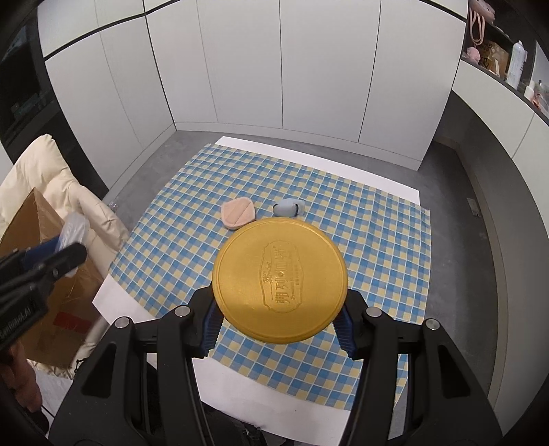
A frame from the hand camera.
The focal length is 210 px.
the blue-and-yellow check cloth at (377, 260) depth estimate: 12.9 inches
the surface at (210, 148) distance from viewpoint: 21.0 inches
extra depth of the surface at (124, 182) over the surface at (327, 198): 28.6 inches
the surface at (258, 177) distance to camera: 17.9 inches
